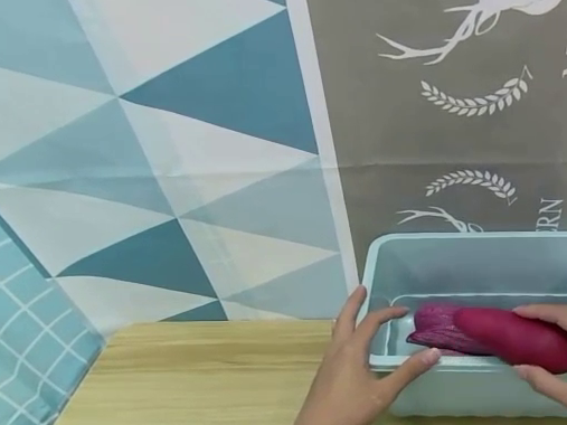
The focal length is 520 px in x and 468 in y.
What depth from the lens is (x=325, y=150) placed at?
55.5cm

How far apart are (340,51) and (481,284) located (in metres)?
0.349

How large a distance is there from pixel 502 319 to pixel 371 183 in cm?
23.8

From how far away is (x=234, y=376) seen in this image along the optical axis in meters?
0.649

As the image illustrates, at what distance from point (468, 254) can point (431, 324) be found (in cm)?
10.5

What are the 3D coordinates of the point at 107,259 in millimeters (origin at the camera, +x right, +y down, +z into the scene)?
(-200, 66, 694)

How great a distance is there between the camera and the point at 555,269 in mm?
570

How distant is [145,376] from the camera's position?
2.232 ft

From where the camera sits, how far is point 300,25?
477 mm

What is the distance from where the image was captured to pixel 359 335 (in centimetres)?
45.7

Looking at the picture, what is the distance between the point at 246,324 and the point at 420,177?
338 millimetres

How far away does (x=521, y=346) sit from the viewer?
379mm

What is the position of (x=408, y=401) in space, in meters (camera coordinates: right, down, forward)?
(0.129, 0.226, 0.530)

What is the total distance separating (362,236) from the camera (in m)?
0.625

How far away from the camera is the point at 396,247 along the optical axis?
1.990 ft

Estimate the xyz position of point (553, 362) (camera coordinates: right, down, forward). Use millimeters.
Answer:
(209, 130, 364)

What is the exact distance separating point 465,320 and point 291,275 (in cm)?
30.9
